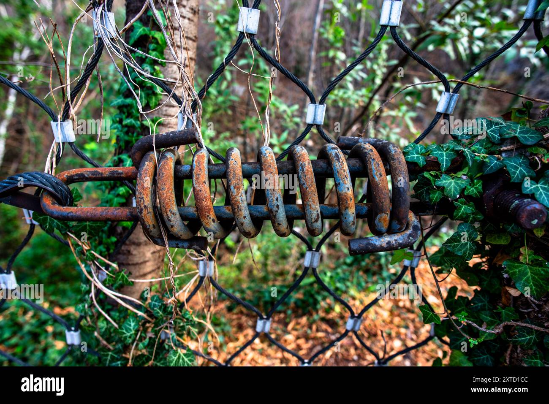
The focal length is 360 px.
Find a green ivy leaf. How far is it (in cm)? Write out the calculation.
Position in the image: (522, 133)
Edge pixels: (505, 127), (541, 139)
Size in the image = sqrt((541 - 505)^2 + (139 - 127)^2) = 38 px
Real size: about 4.9 cm
Distance = focal length * real size / size in the image = 360 * 4.9 / 38 = 46.4 cm
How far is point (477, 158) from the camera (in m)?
0.458
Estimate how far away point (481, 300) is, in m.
0.550
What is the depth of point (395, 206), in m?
0.402
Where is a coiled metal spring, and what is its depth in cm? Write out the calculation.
Position in the image: (279, 201)
Edge pixels: (138, 195), (408, 197)
Size in the image = sqrt((408 - 138)^2 + (197 - 195)^2) = 270 px
Real size: about 31.0 cm
Distance = focal length * real size / size in the image = 360 * 31.0 / 270 = 41.3 cm
